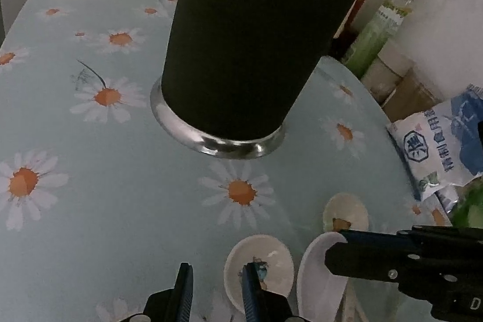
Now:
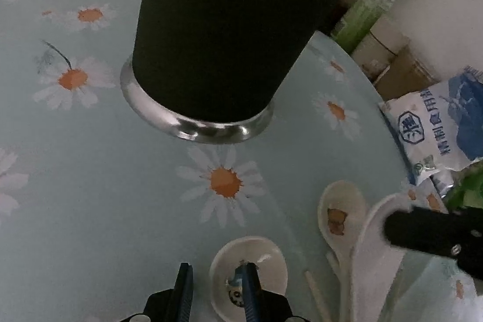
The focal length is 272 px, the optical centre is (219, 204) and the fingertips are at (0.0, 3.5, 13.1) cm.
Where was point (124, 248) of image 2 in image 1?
[152, 242]
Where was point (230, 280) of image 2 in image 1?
[243, 273]
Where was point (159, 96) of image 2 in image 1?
[185, 115]
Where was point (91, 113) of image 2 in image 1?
[124, 128]
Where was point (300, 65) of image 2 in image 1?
[311, 89]
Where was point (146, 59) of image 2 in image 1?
[175, 83]
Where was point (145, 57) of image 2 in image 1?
[174, 81]
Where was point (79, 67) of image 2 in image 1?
[113, 87]
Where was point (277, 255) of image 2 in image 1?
[285, 252]
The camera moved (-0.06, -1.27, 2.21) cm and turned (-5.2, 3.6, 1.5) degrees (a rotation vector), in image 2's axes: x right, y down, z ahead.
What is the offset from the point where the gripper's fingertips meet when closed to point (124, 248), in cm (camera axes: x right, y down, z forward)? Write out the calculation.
In image 1: (152, 242)
Lens distortion: small
Corrected for the turn = (152, 242) rotated by (5.2, -3.6, -1.5) degrees = (135, 219)
Disparity in y = 219 - 248 = -29 px
Pixels from centre = 219 - 204 = 15 px
Depth = (focal length × move down - pixels from centre × move ahead) / disparity = (272 × (-1.27) - 15 × 2.21) / (-29) = (-345.44 - 33.15) / (-29) = -378.59 / (-29) = 13.1 cm
Right of the camera ≈ -4.8 cm
Down from the camera ≈ 2.2 cm
Offset = (right, down, depth) - fingertips = (-4.8, 2.2, 13.1) - (0.0, 3.5, 13.1) = (-4.8, -1.3, 0.0) cm
Between the fingers? maybe
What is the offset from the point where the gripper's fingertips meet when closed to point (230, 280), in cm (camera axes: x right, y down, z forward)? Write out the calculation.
In image 1: (243, 273)
Lens distortion: small
Corrected for the turn = (243, 273) rotated by (5.2, -3.6, -1.5) degrees = (227, 247)
Disparity in y = 247 - 280 = -33 px
Pixels from centre = 247 - 204 = 43 px
Depth = (focal length × move down - pixels from centre × move ahead) / disparity = (272 × (-1.27) - 43 × 2.21) / (-33) = (-345.44 - 95.03) / (-33) = -440.47 / (-33) = 13.3 cm
Right of the camera = (x - centre x) × depth / focal length = (230 - 219) × 13.3 / 272 = 0.5 cm
Down from the camera = (y - centre y) × depth / focal length = (280 - 204) × 13.3 / 272 = 3.7 cm
Offset = (right, down, depth) - fingertips = (0.5, 3.7, 13.3) - (0.0, 3.5, 13.1) = (0.5, 0.2, 0.2) cm
Between the fingers? yes
